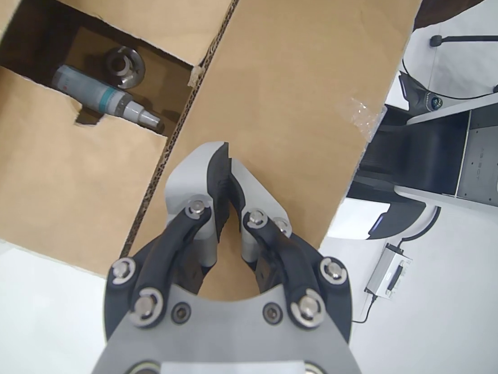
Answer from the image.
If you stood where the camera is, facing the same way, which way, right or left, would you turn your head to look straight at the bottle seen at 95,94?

left

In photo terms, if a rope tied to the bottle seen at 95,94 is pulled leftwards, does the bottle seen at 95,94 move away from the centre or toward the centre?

away from the centre

